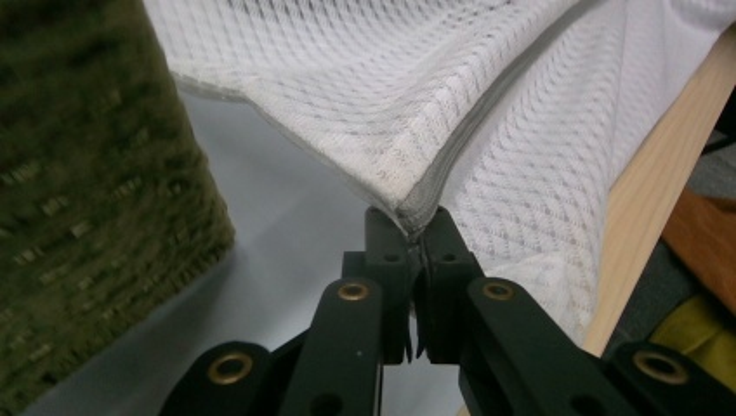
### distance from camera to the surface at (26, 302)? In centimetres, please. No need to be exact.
8cm

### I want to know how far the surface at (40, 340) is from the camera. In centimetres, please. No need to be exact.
9cm

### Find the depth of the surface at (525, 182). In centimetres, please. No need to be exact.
15cm

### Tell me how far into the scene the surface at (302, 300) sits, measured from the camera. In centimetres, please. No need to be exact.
14cm

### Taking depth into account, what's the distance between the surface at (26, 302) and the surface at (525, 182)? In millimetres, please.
154mm

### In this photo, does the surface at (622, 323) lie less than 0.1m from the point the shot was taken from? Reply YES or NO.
NO

